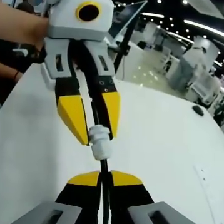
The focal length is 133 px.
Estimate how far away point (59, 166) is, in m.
0.225
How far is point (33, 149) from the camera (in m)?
0.231
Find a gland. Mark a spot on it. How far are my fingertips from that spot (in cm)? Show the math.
Where the fingertips would meet: at (103, 167), depth ≈ 12.5 cm
Gland: at (99, 140), depth ≈ 11.4 cm
Forward = object depth - fingertip depth = 11.4 - 12.5 = -1.1 cm
Right of the fingertips ≈ -0.4 cm
Down from the fingertips ≈ -3.3 cm
Distance = sqrt(forward^2 + right^2 + down^2) = sqrt((-1.1)^2 + (-0.4)^2 + (-3.3)^2) = 3.5 cm
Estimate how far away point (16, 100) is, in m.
0.312
